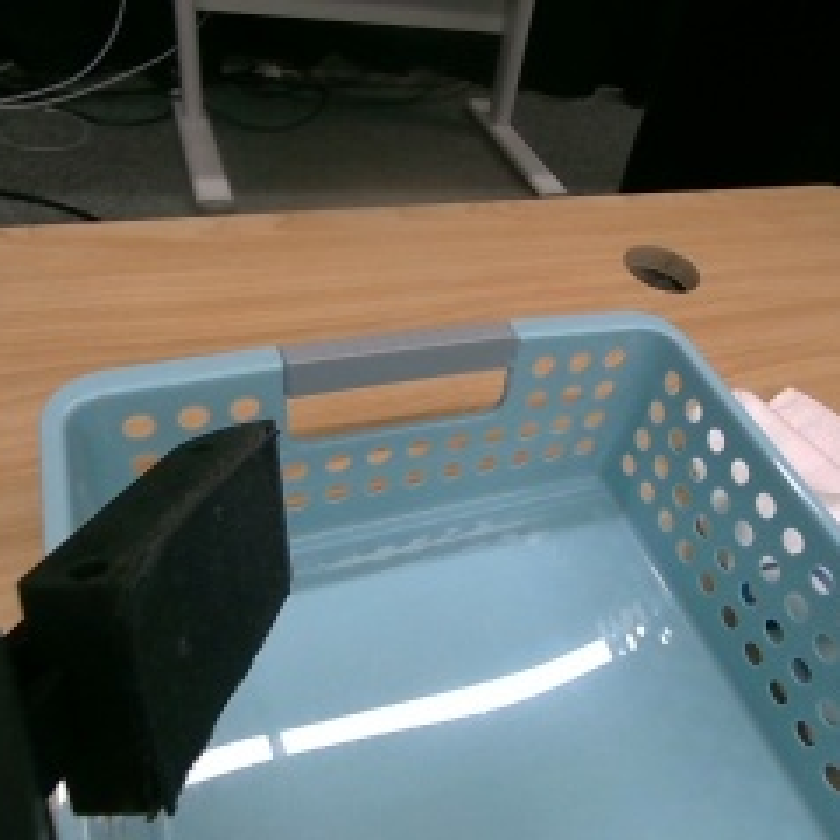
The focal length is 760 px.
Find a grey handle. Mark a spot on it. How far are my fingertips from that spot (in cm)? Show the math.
Where the fingertips would meet: at (573, 471), depth ≈ 11.4 cm
Grey handle: at (400, 362), depth ≈ 24.9 cm
Ahead = object depth - fingertip depth = 24.9 - 11.4 = 13.5 cm
Right of the fingertips ≈ -4.5 cm
Down from the fingertips ≈ -2.7 cm
Total distance = sqrt(ahead^2 + right^2 + down^2) = sqrt(13.5^2 + (-4.5)^2 + (-2.7)^2) = 14.5 cm
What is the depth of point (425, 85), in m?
2.045
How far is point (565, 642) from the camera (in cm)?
27.8
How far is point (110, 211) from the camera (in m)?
1.400
